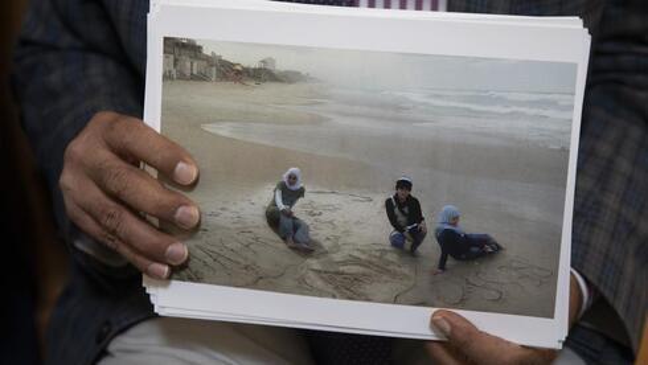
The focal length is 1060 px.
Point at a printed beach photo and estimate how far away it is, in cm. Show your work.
Location: (374, 172)
Edges: (164, 132), (561, 200)
Size in pixels = √((561 − 164)² + (200 − 132)²) = 403 px
Real size ≈ 26.5 cm
Distance = focal length × real size ÷ size in pixels = 1060 × 26.5 ÷ 403 = 69.7 cm
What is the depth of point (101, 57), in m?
0.868
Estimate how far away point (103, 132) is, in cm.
75.0
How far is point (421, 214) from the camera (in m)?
0.697
